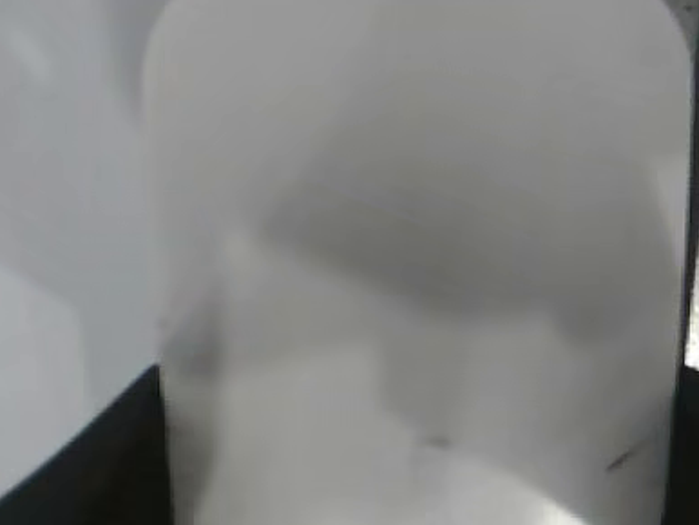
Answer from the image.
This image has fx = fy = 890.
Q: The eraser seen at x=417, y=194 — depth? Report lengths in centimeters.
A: About 10.0 cm from the camera.
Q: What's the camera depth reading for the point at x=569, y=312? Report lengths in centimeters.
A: Approximately 10.1 cm.
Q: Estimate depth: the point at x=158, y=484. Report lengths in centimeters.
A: It's roughly 10.1 cm from the lens.
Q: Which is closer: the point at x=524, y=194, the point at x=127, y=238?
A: The point at x=524, y=194 is closest.
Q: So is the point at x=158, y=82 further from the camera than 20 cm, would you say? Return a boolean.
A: false
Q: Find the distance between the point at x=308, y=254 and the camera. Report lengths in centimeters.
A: Around 10.2 cm.
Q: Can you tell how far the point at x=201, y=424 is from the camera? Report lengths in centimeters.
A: Somewhere near 10.9 cm.
